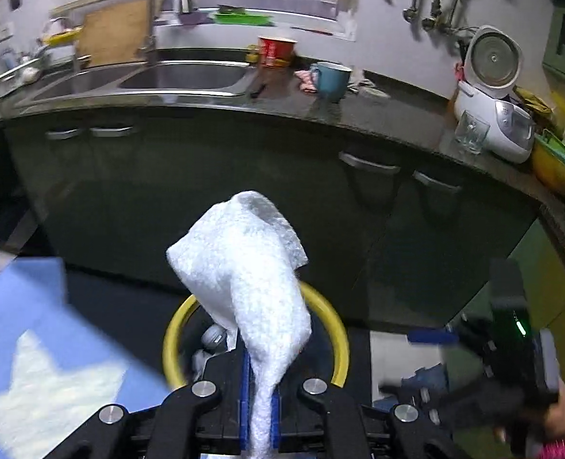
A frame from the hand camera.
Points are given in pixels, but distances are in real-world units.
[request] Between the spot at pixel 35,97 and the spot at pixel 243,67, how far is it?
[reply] 73.4cm.
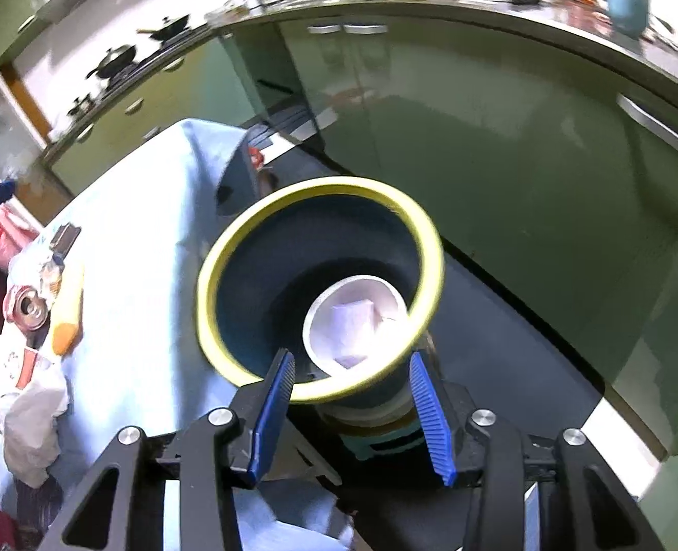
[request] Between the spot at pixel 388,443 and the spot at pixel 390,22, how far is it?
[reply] 91.9cm.
